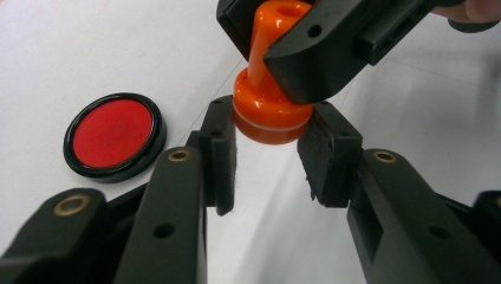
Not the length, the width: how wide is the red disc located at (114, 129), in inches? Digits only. 2.2
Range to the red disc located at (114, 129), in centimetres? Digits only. 17.8
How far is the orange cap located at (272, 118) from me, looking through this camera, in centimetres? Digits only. 7.8
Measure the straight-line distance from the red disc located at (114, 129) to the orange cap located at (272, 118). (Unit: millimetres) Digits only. 143
